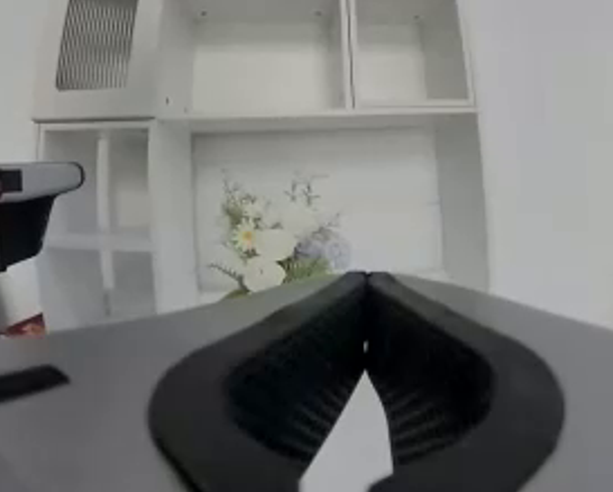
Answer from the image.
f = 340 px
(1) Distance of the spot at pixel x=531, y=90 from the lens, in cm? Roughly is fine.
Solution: roughly 84 cm
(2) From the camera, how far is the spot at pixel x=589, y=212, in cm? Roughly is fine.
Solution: roughly 93 cm
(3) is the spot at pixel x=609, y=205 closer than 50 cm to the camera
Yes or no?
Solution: no
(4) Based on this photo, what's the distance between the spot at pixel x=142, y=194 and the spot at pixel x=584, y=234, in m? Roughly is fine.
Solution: roughly 1.39 m
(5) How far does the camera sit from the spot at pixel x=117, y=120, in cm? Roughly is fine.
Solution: roughly 64 cm
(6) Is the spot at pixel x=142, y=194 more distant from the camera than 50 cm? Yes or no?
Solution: yes
